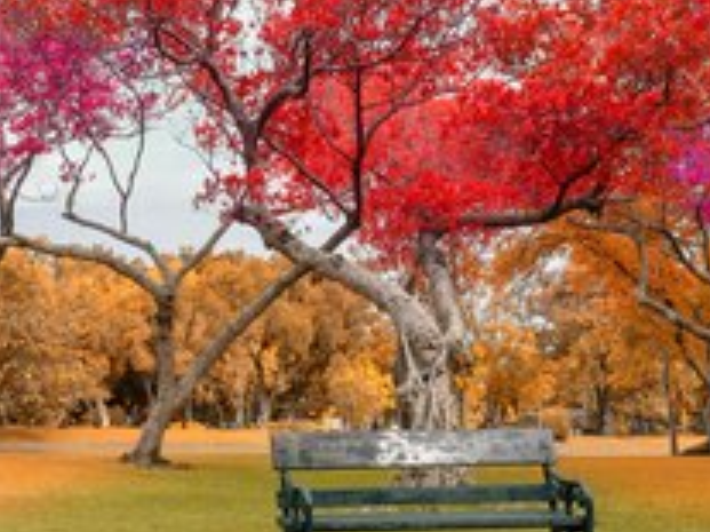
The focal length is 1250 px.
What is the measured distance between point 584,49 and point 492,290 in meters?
24.3

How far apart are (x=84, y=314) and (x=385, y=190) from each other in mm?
25520

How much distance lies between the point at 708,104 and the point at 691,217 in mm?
11388

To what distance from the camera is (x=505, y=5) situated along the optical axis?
18890 millimetres

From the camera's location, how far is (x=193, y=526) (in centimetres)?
1374

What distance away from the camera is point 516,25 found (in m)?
18.6

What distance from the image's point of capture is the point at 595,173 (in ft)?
64.7

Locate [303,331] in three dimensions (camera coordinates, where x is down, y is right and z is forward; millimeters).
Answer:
(2970, -2444, 58476)

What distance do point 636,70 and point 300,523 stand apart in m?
11.1

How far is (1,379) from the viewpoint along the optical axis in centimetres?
3773

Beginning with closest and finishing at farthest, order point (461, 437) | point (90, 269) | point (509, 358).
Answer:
point (461, 437), point (509, 358), point (90, 269)

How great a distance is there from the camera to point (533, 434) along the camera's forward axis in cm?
1002

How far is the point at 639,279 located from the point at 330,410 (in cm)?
3846

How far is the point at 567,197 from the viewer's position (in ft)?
67.0

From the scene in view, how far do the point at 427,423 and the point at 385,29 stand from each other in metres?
5.49

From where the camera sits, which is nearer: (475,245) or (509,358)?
(475,245)

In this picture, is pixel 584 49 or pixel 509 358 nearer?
pixel 584 49

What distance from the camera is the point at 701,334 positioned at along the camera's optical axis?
3006cm

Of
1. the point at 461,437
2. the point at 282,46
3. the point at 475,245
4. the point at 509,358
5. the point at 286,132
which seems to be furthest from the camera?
the point at 509,358

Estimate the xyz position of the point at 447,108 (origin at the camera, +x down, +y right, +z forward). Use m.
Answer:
(-3.15, 1.78, 25.62)

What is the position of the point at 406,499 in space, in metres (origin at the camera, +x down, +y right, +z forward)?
(1.58, 0.32, 8.92)

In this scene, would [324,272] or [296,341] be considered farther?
[296,341]

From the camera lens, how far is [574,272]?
123ft
